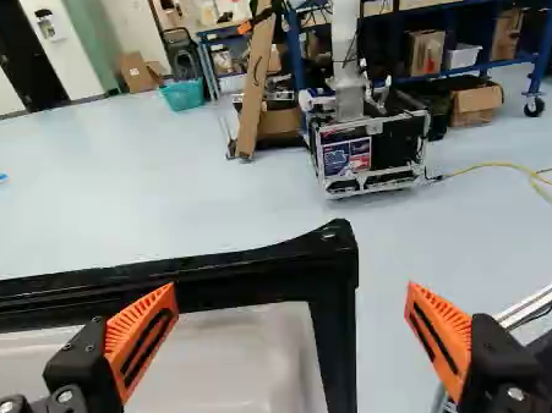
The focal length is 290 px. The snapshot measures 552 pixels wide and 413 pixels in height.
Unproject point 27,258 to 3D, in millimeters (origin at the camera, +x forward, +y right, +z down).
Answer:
(1662, -1395, 295)

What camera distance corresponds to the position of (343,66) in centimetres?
143.6

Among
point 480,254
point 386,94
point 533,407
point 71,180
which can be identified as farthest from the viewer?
point 71,180

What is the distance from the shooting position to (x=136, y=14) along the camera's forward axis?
5.917 metres

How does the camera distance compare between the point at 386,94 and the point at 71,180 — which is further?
the point at 71,180

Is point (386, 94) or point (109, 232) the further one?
point (109, 232)

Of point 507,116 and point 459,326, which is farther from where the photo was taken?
point 507,116

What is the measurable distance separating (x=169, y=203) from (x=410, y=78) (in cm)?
187.4

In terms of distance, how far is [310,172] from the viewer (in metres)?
2.017

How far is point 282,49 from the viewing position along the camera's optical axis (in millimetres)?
2602

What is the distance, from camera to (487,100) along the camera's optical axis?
2070 millimetres

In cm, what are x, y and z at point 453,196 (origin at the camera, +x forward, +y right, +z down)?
(151.5, 94.8, -5.4)

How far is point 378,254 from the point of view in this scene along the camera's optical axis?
1.256m

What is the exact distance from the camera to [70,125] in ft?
14.780

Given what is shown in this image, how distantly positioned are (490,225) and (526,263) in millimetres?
251

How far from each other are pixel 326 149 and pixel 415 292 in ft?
4.475

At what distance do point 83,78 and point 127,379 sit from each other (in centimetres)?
694.9

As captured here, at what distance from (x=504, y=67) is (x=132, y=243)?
13.881ft

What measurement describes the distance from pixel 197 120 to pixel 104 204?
6.028 ft

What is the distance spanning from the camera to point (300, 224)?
154.1cm

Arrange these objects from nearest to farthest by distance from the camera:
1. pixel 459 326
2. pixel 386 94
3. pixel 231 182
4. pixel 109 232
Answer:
pixel 459 326 < pixel 386 94 < pixel 109 232 < pixel 231 182

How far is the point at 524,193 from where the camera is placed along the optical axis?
1436 millimetres

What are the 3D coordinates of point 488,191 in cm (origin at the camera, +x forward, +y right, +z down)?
(150.6, 113.8, -8.1)
